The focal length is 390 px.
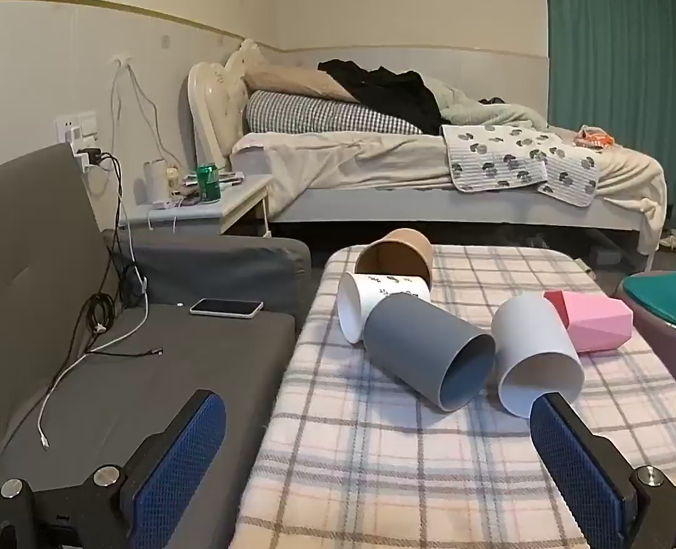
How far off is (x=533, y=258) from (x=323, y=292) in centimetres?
34.1

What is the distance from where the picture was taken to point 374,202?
1.510 metres

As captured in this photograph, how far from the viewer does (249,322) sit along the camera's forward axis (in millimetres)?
812

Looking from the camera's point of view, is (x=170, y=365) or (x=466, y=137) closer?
(x=170, y=365)

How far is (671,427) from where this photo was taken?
223 millimetres

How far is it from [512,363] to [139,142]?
132.8cm

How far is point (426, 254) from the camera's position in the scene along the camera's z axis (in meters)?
0.432

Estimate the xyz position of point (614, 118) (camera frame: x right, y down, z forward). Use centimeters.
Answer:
(233.3, -138.8, 248.9)

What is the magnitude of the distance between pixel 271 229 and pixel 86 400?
1198mm

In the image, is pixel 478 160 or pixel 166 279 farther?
pixel 478 160

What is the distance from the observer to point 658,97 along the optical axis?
7.526 ft

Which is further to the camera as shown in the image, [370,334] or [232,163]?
[232,163]

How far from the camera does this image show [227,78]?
5.296 feet

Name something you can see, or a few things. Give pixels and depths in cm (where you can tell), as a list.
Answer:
- white printed paper cup (360,301): 35.6 cm
- plaid-covered table (422,485): 23.2 cm
- bed (359,161): 148.9 cm
- grey sofa (15,297)
- pink faceted cup (595,322): 30.9 cm
- phone (226,308): 85.4 cm

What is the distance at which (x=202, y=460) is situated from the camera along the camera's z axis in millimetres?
91

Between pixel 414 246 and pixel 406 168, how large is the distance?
45.15 inches

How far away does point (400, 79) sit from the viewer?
1643 mm

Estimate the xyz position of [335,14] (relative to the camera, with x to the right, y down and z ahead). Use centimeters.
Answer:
(-6.6, -200.0, 249.0)
